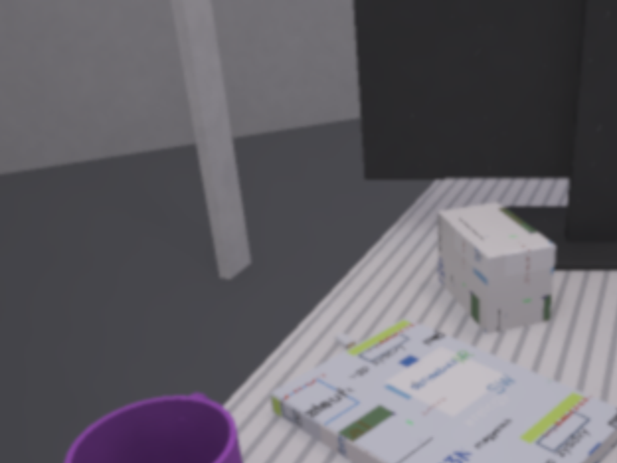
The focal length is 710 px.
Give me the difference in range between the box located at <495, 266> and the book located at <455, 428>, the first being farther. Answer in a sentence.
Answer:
My estimate is 0.118 m.
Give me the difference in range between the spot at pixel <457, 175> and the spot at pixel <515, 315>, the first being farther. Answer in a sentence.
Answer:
My estimate is 0.166 m.
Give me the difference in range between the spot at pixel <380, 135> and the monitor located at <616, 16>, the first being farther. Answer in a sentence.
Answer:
My estimate is 0.117 m.
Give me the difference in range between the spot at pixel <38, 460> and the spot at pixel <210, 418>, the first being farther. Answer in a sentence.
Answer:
My estimate is 1.209 m.
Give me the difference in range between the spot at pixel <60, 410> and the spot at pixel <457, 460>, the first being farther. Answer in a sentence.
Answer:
My estimate is 1.342 m.
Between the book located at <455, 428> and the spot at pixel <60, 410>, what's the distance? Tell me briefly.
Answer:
1.510 m or so.
